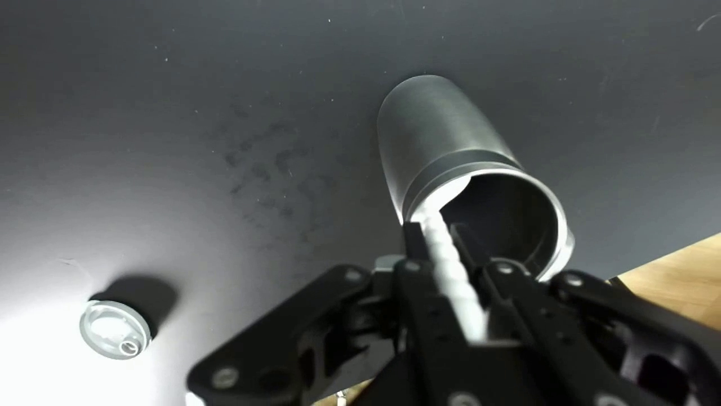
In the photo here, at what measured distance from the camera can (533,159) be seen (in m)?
0.45

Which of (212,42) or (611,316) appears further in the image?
(212,42)

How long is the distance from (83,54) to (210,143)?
0.446ft

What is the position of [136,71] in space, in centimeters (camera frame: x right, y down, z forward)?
(-21.6, -12.8, 39.6)

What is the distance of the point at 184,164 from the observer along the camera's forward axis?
441 millimetres

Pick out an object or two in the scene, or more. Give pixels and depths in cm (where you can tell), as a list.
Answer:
- open steel cup (436, 122)
- pale round disc (112, 327): 52.3 cm
- white ridged stick (452, 276): 13.1 cm

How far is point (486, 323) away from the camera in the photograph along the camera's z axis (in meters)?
0.12

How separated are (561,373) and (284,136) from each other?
38.7cm

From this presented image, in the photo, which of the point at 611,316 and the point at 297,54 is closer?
the point at 611,316

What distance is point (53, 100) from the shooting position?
0.41 meters

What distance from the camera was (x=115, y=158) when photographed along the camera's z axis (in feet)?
1.43

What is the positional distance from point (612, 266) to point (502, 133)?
9.48 inches

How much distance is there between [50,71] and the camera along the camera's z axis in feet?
1.29

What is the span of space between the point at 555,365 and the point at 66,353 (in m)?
0.67

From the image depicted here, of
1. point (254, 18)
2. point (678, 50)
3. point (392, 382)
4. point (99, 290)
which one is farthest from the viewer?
point (99, 290)

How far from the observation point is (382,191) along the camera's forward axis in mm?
464

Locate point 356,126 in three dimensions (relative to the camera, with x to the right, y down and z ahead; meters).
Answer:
(-0.006, -0.082, 0.428)

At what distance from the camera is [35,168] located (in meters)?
0.44
